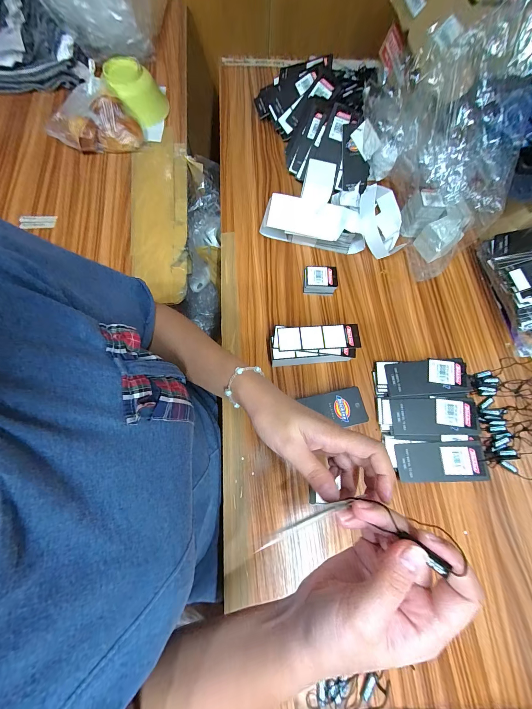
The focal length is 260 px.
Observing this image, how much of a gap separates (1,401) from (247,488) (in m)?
0.291

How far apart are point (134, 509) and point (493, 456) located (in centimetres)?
44.9

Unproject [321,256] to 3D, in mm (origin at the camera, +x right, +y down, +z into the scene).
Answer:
(101, -180, 484)

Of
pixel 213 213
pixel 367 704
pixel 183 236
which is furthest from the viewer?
pixel 213 213

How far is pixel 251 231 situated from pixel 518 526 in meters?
0.600

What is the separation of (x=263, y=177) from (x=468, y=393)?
54.0cm

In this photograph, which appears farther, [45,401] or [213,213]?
[213,213]

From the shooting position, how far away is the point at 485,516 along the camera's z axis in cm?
35.4

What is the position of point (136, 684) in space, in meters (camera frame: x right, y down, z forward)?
(-0.081, 0.207, 0.166)

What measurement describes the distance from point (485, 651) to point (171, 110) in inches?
40.52

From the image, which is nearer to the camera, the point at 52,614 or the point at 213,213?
the point at 52,614

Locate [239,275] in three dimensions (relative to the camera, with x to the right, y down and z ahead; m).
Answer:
(-0.046, -0.138, 0.465)

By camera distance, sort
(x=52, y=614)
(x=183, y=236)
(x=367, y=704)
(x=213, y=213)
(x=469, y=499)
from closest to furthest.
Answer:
(x=52, y=614)
(x=367, y=704)
(x=469, y=499)
(x=183, y=236)
(x=213, y=213)

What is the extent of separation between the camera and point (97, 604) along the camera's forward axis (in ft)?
0.518

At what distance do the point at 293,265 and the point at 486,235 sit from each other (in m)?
0.333

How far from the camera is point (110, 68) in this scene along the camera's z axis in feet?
1.651

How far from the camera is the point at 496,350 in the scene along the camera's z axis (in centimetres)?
43.0

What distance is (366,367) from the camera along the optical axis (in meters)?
0.412

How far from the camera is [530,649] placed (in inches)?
12.06

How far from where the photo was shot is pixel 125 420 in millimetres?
196

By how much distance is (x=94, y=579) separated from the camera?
162mm

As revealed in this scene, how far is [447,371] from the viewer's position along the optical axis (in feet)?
1.260

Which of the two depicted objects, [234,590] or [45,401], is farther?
[234,590]
